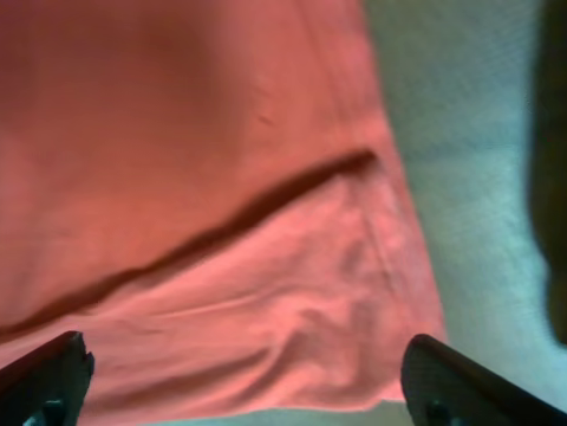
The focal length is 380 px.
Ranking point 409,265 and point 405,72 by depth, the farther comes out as point 409,265.
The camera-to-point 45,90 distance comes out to 164 mm.
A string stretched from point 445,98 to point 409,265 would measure 74 mm.
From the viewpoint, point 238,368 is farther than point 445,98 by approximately 76 mm.
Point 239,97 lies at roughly 156 mm from the camera.
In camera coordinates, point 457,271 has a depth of 180 mm.
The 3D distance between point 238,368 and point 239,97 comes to 155 mm.
